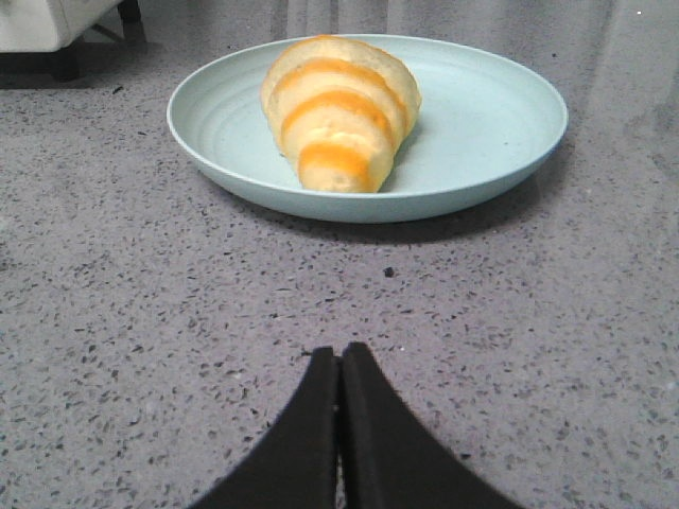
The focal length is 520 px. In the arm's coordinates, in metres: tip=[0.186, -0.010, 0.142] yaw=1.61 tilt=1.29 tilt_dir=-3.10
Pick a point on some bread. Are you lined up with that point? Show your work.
Bread: pixel (341, 100)
Where the gripper would land if lowered straight down: (351, 473)
Error right in the image ~ 0.002 m
Error up in the image ~ 0.151 m
Image right, in the arm's axes = (cos(yaw), sin(yaw)) = (cos(1.61), sin(1.61)) = (-0.039, 0.999)
Image up, in the arm's axes = (-sin(yaw), cos(yaw)) = (-0.999, -0.039)
Move = error right * image right + error up * image up = 0.002 * (-0.039, 0.999) + 0.151 * (-0.999, -0.039) = (-0.151, -0.004) m
Target = tip + move = (0.186, -0.010) + (-0.151, -0.004) = (0.035, -0.014) m
Length of the move = sqrt((-0.151)**2 + (-0.004)**2) = 0.151 m
Lined up (within 0.02 m)? 0.151 >= 0.02, so no
